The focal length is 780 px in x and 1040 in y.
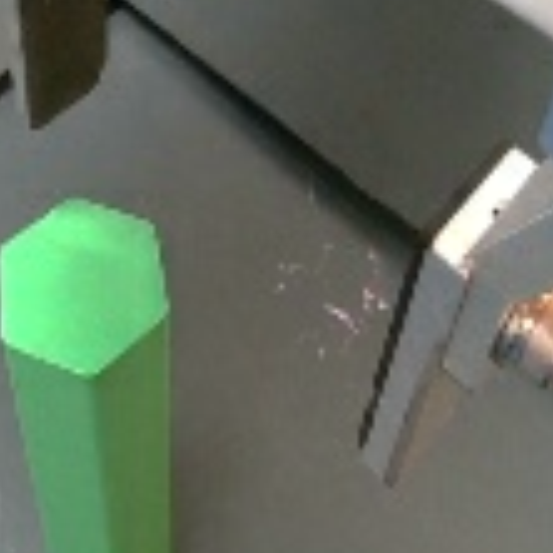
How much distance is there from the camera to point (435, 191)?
0.32 m

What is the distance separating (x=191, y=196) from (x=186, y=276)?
1.37 inches

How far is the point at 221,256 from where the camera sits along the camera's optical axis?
31.4cm

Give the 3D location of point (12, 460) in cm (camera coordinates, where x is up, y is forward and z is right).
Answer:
(-4.7, 25.4, -9.0)

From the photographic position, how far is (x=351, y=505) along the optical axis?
26.1 cm

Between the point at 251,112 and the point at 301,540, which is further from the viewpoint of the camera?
the point at 251,112

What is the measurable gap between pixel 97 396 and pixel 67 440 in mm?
18

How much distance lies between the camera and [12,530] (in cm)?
24.1

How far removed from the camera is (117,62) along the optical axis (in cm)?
37.5

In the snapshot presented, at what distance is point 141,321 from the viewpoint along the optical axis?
0.16 meters

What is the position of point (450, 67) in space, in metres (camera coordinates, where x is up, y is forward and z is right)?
(0.057, 0.308, 0.063)

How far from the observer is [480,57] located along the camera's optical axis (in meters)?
0.30

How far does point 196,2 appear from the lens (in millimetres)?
366

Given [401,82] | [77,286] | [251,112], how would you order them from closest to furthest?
[77,286] → [401,82] → [251,112]

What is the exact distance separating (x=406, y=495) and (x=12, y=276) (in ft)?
0.50

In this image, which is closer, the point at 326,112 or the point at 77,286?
the point at 77,286

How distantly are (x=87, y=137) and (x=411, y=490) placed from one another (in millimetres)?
181

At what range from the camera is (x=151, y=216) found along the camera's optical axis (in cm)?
32.2

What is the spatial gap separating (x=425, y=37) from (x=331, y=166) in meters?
0.06

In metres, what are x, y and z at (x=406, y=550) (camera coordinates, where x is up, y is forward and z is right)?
(-0.066, 0.254, 0.041)

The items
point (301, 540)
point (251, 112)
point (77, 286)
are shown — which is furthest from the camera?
point (251, 112)

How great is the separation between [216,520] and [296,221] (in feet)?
0.37
